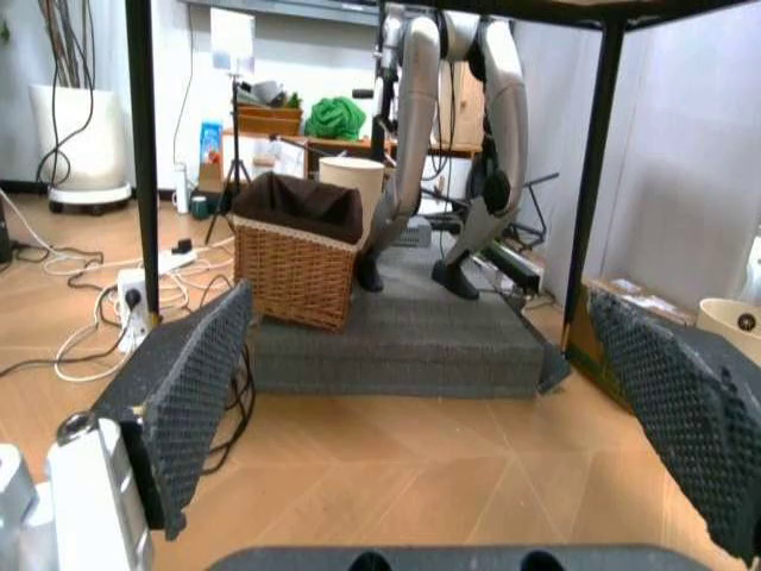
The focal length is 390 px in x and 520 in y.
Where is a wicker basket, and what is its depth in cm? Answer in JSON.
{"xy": [300, 270], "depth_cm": 97.3}
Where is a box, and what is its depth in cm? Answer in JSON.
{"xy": [585, 351], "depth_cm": 117.4}
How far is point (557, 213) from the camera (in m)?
1.712
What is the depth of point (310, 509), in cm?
72.1
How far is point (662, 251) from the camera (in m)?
1.147
